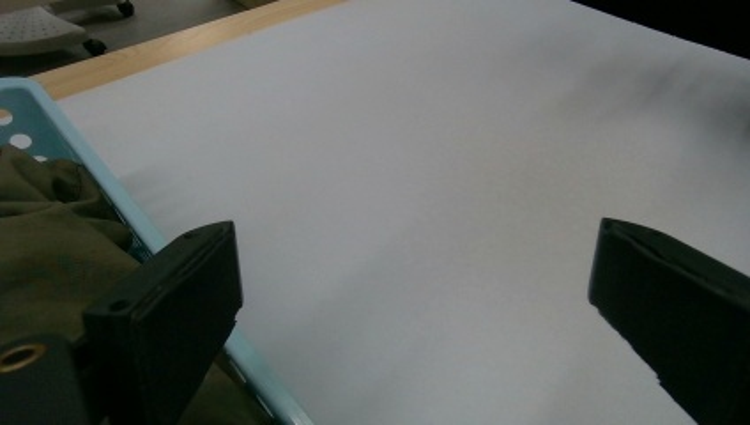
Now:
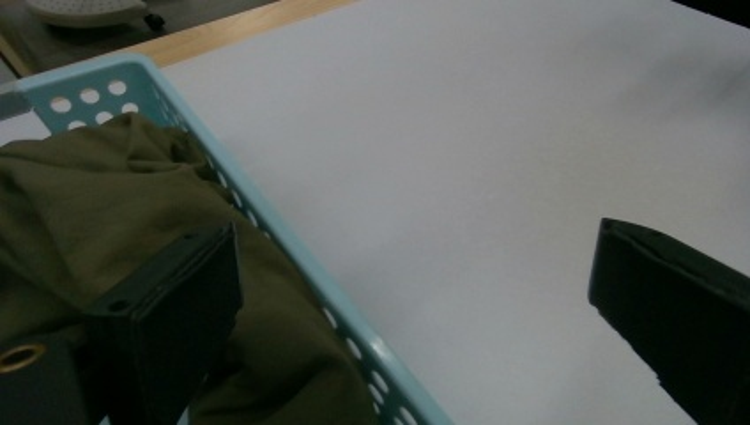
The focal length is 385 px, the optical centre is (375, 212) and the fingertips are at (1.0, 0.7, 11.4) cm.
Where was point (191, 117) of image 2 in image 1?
[83, 148]
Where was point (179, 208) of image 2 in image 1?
[34, 258]
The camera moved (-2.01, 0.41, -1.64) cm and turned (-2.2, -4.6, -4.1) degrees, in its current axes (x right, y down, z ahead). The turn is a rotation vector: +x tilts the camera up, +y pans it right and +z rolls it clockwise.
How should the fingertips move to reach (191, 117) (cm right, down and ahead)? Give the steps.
Match in image 1: (83, 148)
Lens distortion: small
With the camera's turn undone = (83, 148) rotated by (2.2, 4.6, 4.1) degrees = (132, 118)
Disparity in x = 132 − 191 = -59 px
Pixels from centre = 132 − 375 = -243 px
Depth = (focal length × move right − pixels from centre × move ahead) ÷ disparity = (385 × (-2.01) − (-243) × (-1.64)) ÷ (-59) = (-773.85 − 398.52) ÷ (-59) = -1172.37 ÷ (-59) = 19.9 cm
Right of the camera = (x − centre x) × depth ÷ focal length = (191 − 375) × 19.9 ÷ 385 = -9.5 cm
Down from the camera = (y − centre y) × depth ÷ focal length = (117 − 212) × 19.9 ÷ 385 = -4.9 cm
Offset = (right, down, depth) − fingertips = (-9.5, -4.9, 19.9) − (1.0, 0.7, 11.4) = (-10.5, -5.6, 8.5) cm
Between the fingers? no
